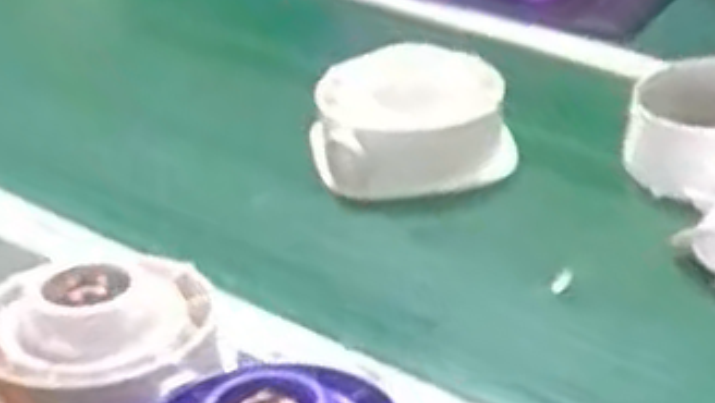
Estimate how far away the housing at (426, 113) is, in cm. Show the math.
Opposite edges: (309, 143), (516, 143)
Physical size ≈ 14.7 cm
Size in the image = 516 − 309 = 207 px
Focal length ≈ 1550 px
Distance = focal length × physical size / size in the image = 1550 × 14.7 / 207 = 110.1 cm
